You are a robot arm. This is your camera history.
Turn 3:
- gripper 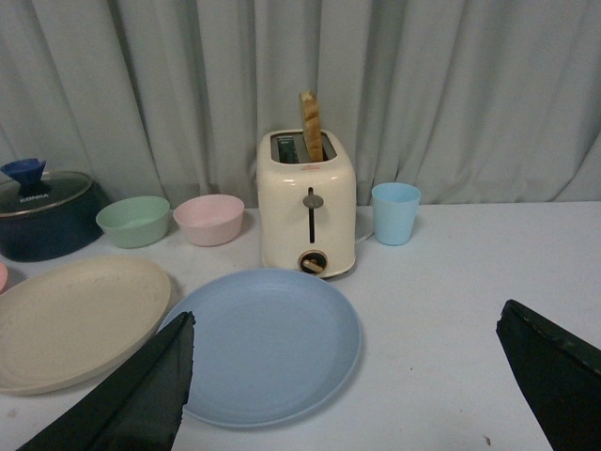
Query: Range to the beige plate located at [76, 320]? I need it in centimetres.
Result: 46.4
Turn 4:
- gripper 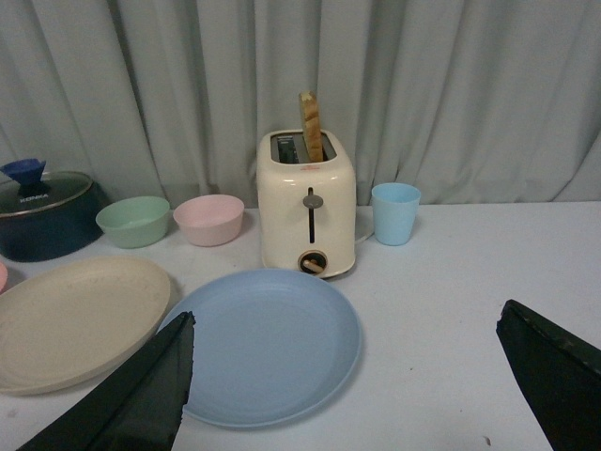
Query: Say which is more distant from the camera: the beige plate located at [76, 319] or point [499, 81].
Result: point [499, 81]
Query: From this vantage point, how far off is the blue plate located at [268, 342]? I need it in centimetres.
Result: 42.7
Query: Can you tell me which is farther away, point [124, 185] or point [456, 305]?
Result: point [124, 185]
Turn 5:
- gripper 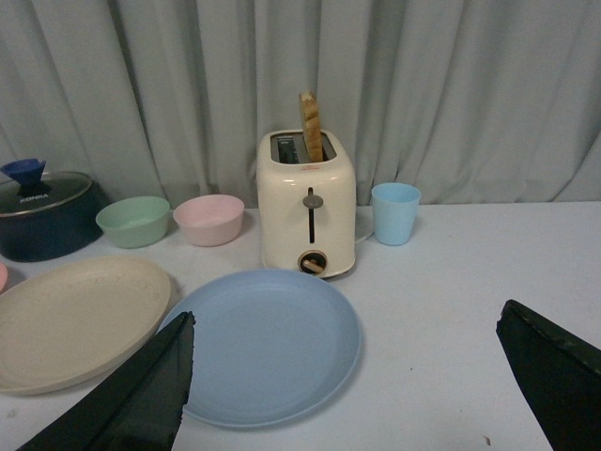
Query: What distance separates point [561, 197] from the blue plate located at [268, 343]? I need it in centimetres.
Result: 63.6
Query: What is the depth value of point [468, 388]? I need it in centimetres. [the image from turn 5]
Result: 37.5
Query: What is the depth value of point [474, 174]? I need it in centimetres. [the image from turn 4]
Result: 67.9
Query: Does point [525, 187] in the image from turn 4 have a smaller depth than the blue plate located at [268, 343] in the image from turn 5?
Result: No
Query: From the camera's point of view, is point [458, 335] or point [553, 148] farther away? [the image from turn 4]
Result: point [553, 148]
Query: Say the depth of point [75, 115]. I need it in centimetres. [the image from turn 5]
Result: 59.6
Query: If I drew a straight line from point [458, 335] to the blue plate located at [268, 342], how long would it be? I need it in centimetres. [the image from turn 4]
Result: 22.1
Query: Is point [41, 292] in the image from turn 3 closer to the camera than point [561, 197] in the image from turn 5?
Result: Yes
